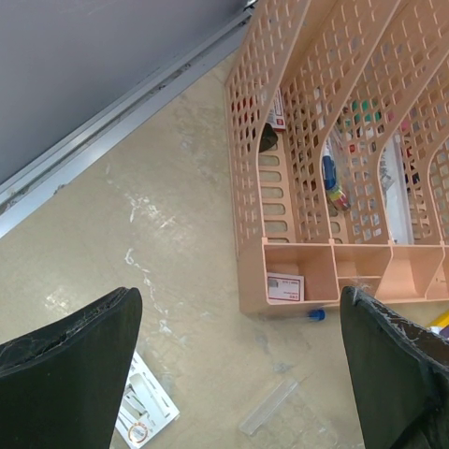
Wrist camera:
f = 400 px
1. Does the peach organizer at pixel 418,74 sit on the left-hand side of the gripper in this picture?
No.
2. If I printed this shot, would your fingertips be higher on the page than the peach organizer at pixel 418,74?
No.
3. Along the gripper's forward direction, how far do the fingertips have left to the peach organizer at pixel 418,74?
0.346 m.
